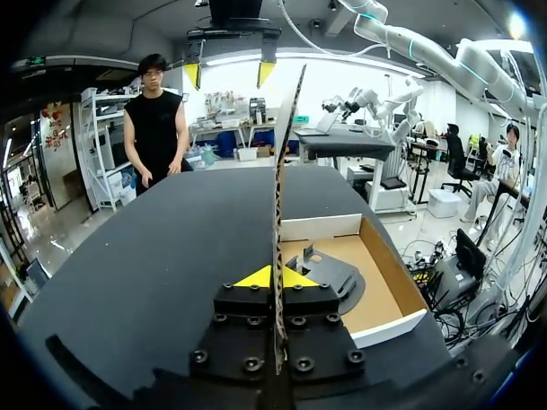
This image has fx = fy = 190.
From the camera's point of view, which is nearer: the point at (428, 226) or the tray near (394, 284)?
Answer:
the tray near (394, 284)
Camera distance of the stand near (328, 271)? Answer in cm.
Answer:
about 20.6 cm
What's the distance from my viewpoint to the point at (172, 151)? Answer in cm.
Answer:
about 117.3 cm
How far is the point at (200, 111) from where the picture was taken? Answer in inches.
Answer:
about 175.0 in
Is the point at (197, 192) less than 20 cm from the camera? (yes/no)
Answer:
no
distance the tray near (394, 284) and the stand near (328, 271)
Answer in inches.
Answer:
about 3.3 in
